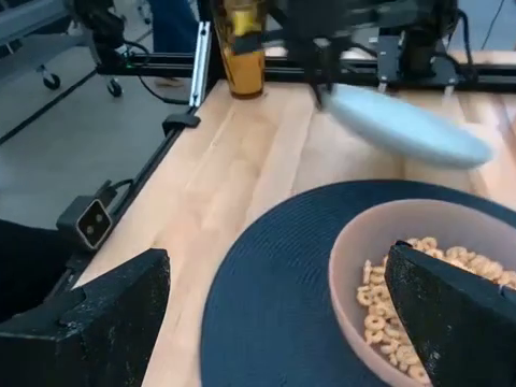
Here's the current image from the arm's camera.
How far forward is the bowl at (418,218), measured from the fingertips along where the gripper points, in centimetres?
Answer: Around 20.3 cm
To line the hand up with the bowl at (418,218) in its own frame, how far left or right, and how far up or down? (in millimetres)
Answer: Right: 149 mm, then down: 79 mm
